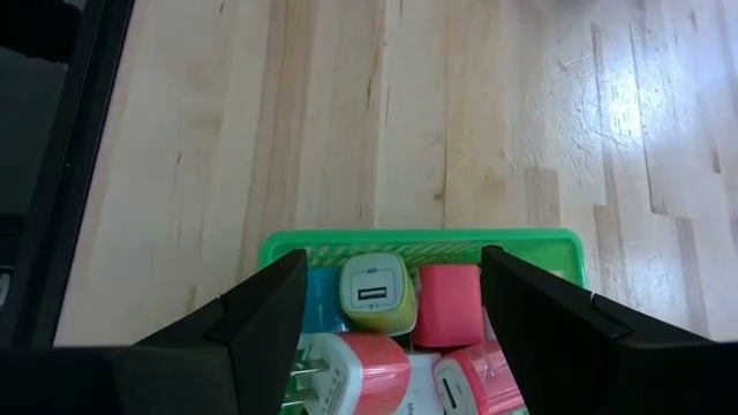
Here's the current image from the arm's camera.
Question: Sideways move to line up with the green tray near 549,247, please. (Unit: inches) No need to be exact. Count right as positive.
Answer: 3

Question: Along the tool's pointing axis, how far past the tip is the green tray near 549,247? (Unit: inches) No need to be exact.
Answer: 3

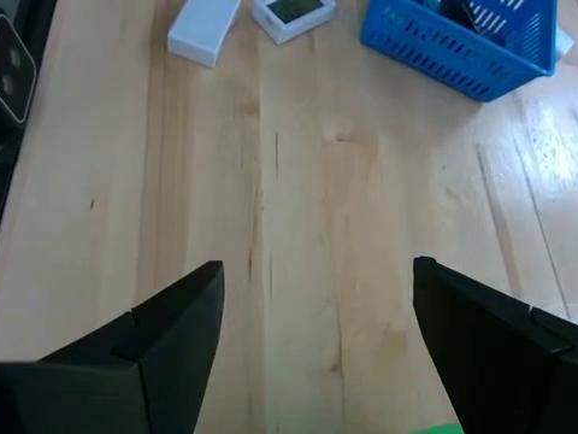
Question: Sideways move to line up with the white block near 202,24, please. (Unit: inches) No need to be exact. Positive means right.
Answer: -3

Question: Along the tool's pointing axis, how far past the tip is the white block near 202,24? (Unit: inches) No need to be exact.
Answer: 8

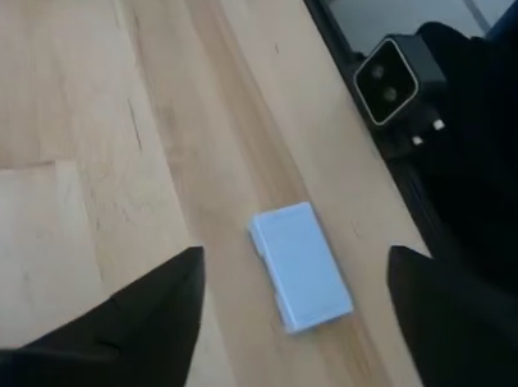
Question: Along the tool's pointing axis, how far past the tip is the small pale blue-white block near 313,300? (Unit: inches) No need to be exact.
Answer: 3

